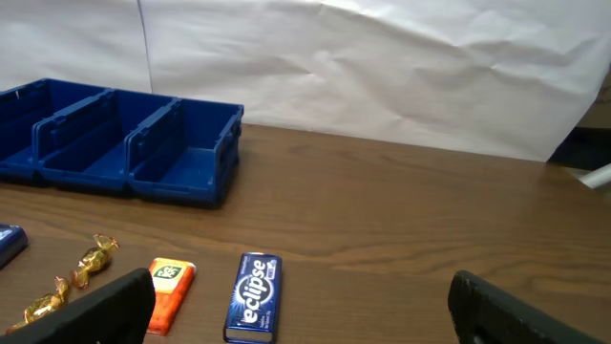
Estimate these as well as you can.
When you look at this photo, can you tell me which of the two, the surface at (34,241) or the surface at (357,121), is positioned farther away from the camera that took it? surface at (357,121)
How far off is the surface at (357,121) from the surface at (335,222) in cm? 27.0
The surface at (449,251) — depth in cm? 37.0
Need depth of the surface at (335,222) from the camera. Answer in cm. 39.0
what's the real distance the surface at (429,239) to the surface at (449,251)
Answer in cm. 2.6
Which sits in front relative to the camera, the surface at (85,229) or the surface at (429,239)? surface at (85,229)
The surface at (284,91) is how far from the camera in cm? 56.7
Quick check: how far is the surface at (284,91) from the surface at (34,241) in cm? 41.0
